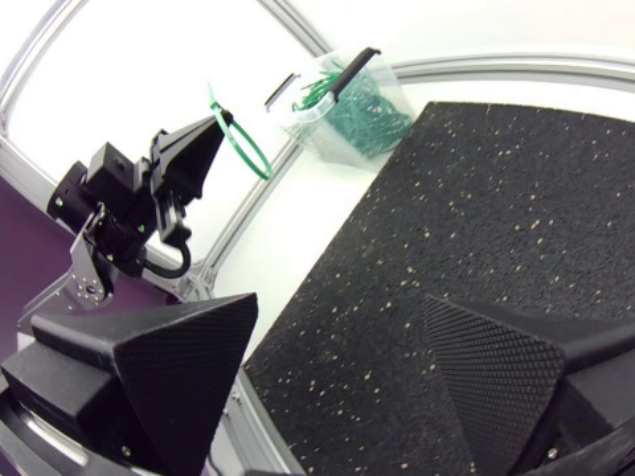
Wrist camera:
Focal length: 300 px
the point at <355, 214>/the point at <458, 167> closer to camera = point at <458, 167>
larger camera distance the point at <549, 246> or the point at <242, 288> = point at <242, 288>
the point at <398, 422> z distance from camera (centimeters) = 26
